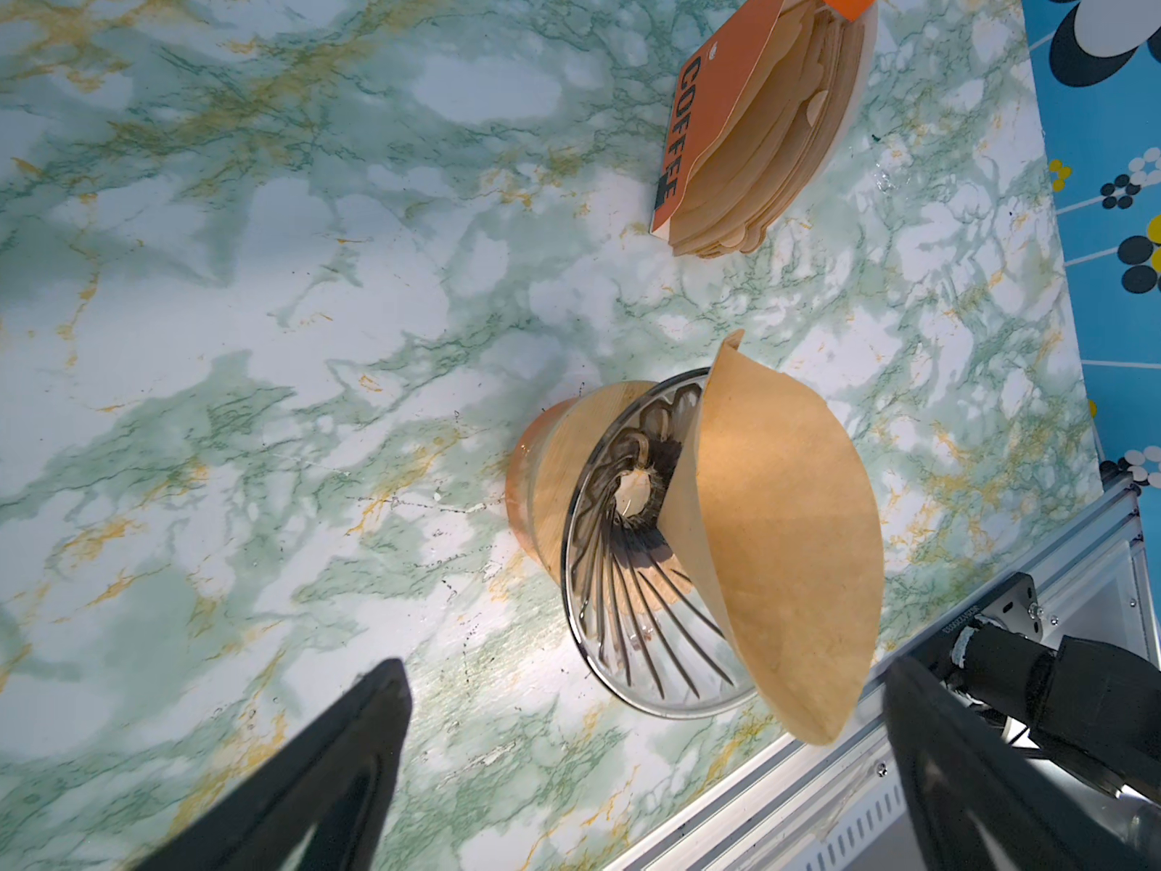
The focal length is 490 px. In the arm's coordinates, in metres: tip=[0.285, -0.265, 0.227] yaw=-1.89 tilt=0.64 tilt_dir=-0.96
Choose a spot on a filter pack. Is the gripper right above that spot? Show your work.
Filter pack: at (754, 128)
Spot straight below the gripper: (564, 594)
Gap right in the image ≈ 0.136 m
Gap up in the image ≈ 0.206 m
Image right, in the arm's axes = (cos(yaw), sin(yaw)) = (cos(-1.89), sin(-1.89)) = (-0.314, -0.949)
Image up, in the arm's axes = (-sin(yaw), cos(yaw)) = (0.949, -0.314)
Move = gap right × image right + gap up × image up = 0.136 × (-0.314, -0.949) + 0.206 × (0.949, -0.314) = (0.153, -0.194) m
Target = tip + move = (0.285, -0.265) + (0.153, -0.194) = (0.438, -0.459) m
Distance to move = √(0.153² + (-0.194)²) = 0.247 m
Lined up (within 0.02 m)? 0.247 ≥ 0.02, so no
